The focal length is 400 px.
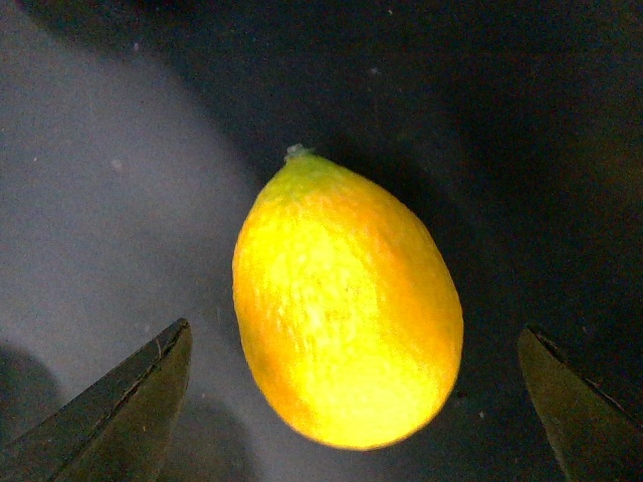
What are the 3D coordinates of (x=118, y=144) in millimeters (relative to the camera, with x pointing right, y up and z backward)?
(-72, 36, -140)

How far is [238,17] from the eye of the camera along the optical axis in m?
0.14

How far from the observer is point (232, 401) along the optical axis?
0.505 feet

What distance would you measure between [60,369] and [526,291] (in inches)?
7.14

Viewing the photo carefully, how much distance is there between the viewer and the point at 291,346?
0.09 metres

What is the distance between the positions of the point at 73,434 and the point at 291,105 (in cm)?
11.9

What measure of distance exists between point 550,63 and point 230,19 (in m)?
0.12

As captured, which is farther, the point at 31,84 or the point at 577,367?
the point at 31,84

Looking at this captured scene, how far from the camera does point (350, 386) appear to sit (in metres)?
0.09

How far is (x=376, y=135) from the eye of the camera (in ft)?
0.49

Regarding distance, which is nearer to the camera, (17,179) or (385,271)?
(385,271)

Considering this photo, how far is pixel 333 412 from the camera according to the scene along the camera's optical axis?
94 mm

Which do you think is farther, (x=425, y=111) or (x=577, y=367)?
(x=425, y=111)

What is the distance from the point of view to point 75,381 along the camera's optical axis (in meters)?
0.15

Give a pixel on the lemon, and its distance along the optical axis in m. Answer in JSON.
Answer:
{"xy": [347, 301], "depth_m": 0.090}

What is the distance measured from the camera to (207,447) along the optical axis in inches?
6.04

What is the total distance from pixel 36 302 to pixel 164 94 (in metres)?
0.09

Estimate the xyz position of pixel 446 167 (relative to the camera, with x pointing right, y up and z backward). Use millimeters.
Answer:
(48, 30, -154)
